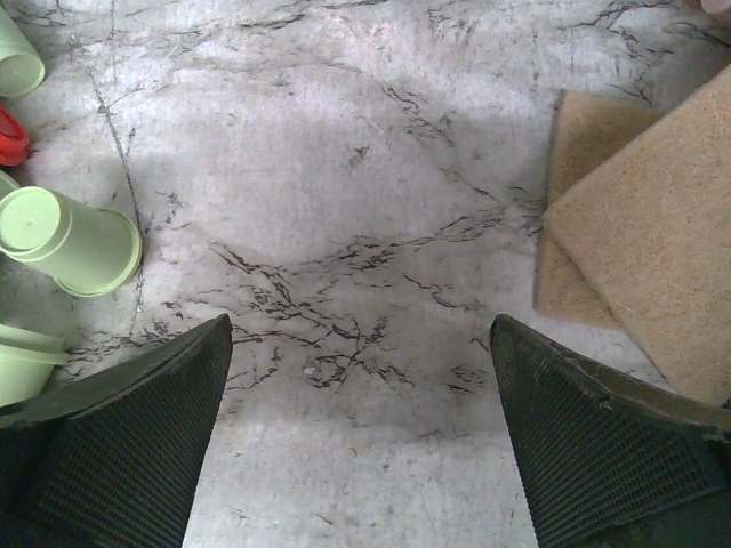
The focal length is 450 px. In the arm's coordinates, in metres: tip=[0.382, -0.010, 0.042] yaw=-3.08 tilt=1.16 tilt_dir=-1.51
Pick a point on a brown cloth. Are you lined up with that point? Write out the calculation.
Brown cloth: pixel (643, 225)
Going straight down, the gripper lands at: (353, 343)
Error right in the image ≈ 0.102 m
Error up in the image ≈ 0.037 m
Image right, in the arm's axes = (cos(yaw), sin(yaw)) = (cos(-3.08), sin(-3.08)) = (-0.998, -0.062)
Image up, in the arm's axes = (-sin(yaw), cos(yaw)) = (0.062, -0.998)
Move = error right × image right + error up × image up = 0.102 × (-0.998, -0.062) + 0.037 × (0.062, -0.998) = (-0.100, -0.043) m
Target = tip + move = (0.382, -0.010) + (-0.100, -0.043) = (0.282, -0.053) m
Distance to move = √((-0.100)² + (-0.043)²) = 0.109 m
Lined up (within 0.02 m)? 0.109 ≥ 0.02, so no
